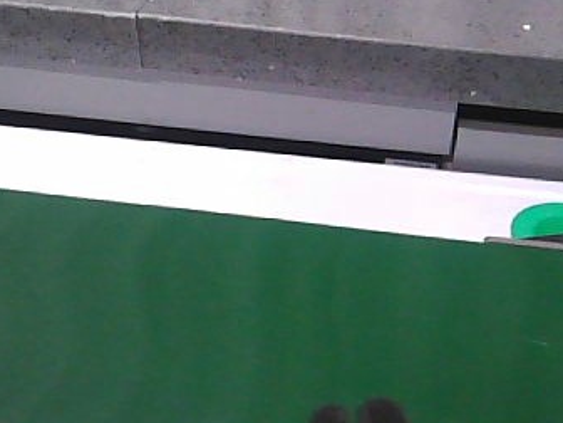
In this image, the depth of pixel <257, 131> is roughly 61.0 cm.
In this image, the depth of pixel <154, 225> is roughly 41.2 cm.
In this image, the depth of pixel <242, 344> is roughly 34.3 cm.
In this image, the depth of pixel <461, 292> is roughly 37.0 cm.
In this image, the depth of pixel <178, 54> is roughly 57.7 cm.
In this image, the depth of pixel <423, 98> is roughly 56.5 cm.
